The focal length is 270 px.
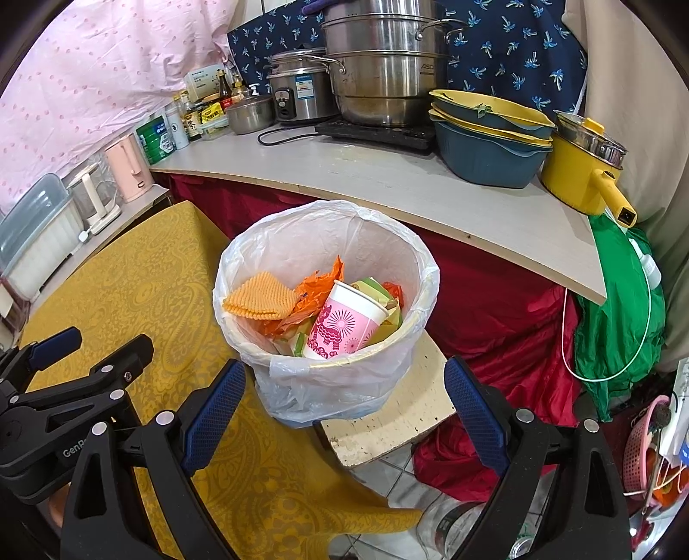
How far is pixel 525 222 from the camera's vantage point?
1.055ft

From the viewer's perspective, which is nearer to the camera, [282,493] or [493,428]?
[493,428]

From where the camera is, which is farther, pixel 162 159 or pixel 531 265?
pixel 162 159

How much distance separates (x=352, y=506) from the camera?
0.232m

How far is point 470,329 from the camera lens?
59.2 cm

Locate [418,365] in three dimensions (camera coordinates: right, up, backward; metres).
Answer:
(0.137, -0.144, -0.483)

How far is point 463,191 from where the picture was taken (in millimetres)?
379

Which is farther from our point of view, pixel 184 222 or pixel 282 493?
pixel 184 222

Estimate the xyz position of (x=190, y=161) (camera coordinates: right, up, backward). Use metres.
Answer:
(-0.490, 0.401, -0.665)

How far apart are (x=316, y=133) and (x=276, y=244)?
42.1cm

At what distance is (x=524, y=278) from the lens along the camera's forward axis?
387 mm

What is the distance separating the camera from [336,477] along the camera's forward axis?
12.63 inches

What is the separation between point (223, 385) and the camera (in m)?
0.089

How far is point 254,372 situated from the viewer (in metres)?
0.287

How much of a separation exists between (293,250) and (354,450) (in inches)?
13.59

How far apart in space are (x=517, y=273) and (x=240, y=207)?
0.754m

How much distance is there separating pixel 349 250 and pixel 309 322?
0.149 metres

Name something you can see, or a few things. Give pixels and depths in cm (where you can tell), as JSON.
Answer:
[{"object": "orange ridged cloth", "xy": [259, 297]}, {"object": "trash bin", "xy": [413, 267]}, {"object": "steamer pot", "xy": [383, 73], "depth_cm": 39.3}, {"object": "pink-printed paper cup", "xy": [344, 323], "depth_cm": 25.8}, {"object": "low white stool", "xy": [387, 422], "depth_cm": 41.7}, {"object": "counter", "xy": [387, 181], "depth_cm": 40.8}]
